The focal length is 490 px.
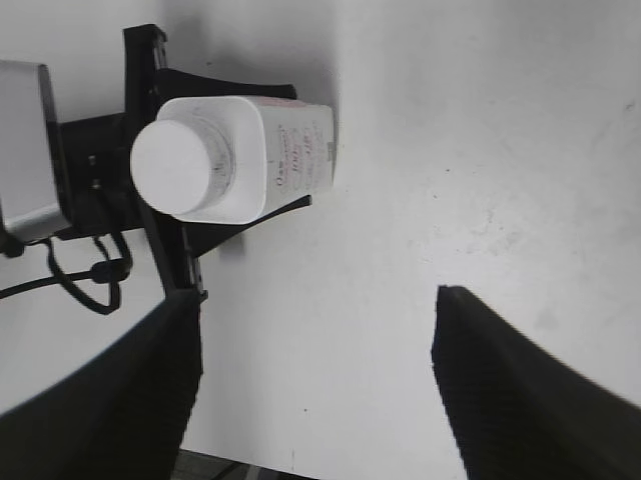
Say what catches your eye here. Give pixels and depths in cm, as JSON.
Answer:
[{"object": "bottle", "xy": [261, 161], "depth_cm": 20.9}]

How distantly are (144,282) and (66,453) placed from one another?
329mm

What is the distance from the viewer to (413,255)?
29.4cm

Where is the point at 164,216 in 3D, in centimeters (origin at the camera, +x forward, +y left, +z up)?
(27.2, 8.7, 0.3)

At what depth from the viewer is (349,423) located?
1.100ft

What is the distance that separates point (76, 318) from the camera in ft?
1.336

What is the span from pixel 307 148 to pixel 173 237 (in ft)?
0.310

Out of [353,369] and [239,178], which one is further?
[353,369]

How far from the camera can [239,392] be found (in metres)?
0.363

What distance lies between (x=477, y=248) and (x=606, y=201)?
0.223ft

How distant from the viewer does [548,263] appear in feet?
0.879

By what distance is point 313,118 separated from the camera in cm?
26.5

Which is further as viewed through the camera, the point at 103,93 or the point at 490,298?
the point at 103,93

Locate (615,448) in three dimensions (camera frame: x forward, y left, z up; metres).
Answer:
(0.060, -0.036, -0.028)

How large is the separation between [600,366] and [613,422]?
23.8 centimetres

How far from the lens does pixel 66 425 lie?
68 millimetres

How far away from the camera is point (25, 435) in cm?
6.5

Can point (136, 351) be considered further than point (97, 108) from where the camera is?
No
